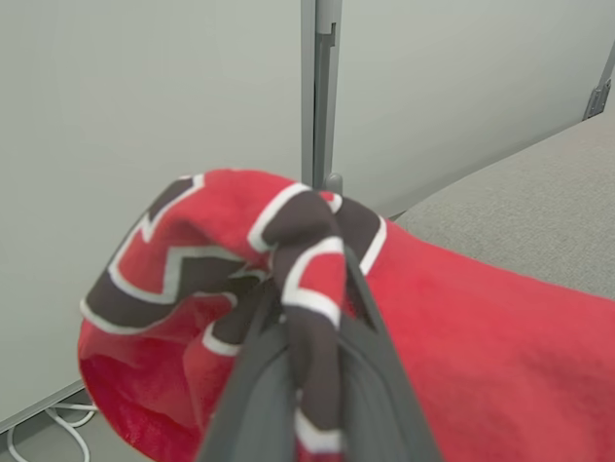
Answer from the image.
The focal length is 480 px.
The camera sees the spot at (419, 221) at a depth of 22.8 inches.
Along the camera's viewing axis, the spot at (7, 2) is 17.4 inches out.
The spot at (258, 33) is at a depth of 24.6 inches.
